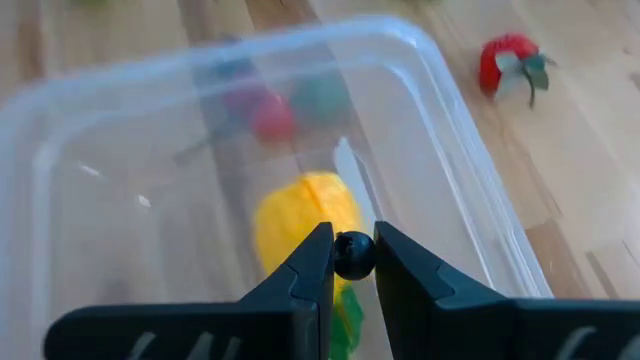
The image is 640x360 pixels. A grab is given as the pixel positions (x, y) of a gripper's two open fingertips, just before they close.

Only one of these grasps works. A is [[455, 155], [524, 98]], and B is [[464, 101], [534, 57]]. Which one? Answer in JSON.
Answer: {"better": "B", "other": "finger_hits_object"}

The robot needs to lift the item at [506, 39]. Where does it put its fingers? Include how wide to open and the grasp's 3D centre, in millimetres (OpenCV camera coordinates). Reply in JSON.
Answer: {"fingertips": [[448, 84], [565, 82]], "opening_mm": 74, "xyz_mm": [110, -59, 196]}

